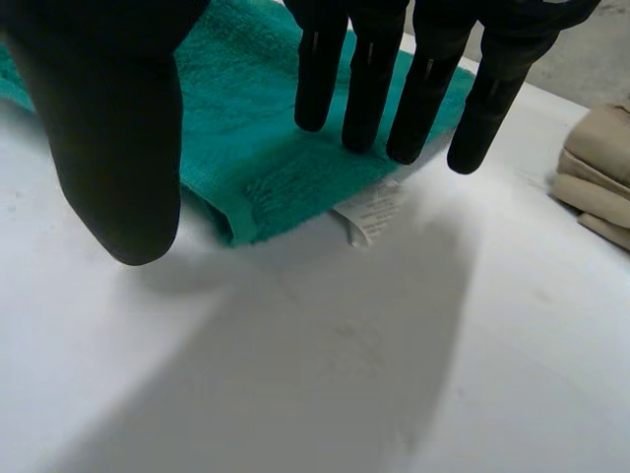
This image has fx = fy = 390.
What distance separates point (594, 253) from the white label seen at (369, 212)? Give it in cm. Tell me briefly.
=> My estimate is 12.6 cm.
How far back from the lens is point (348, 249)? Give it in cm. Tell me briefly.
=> It's about 15.1 cm away.
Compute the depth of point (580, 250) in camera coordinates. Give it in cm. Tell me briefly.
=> Depth: 19.8 cm.
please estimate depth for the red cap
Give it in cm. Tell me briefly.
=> There isn't a red cap in this view.
